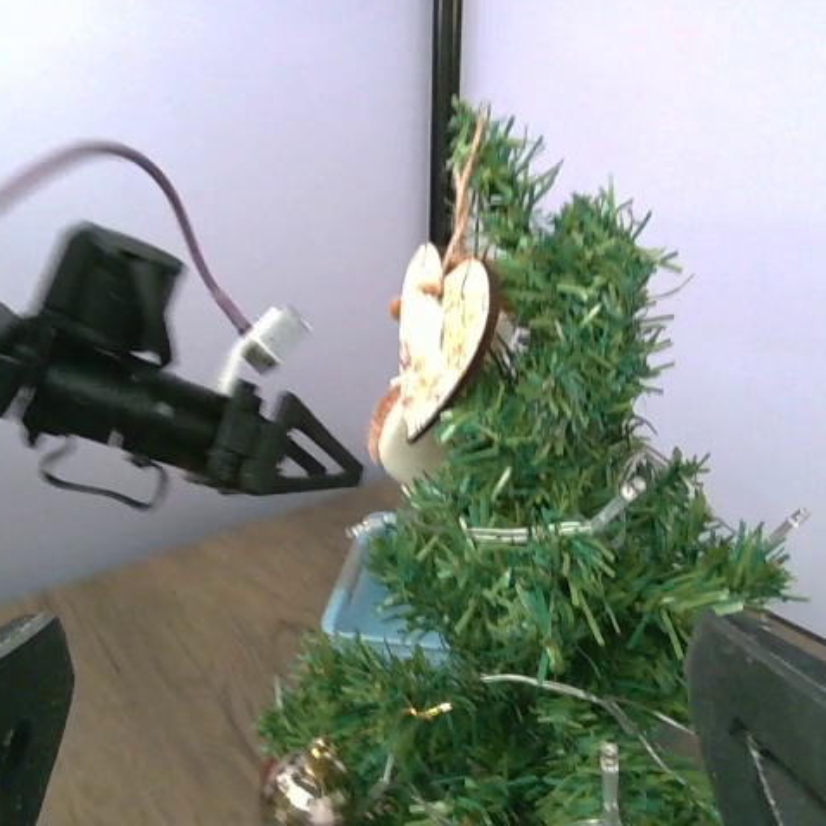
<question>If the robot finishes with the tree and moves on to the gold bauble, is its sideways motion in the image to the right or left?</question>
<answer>Left.</answer>
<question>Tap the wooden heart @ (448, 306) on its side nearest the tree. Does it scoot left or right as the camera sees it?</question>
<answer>Left.</answer>
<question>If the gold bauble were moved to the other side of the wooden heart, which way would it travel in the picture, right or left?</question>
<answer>Right.</answer>
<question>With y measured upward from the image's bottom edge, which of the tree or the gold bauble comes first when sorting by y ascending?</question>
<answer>The gold bauble.</answer>
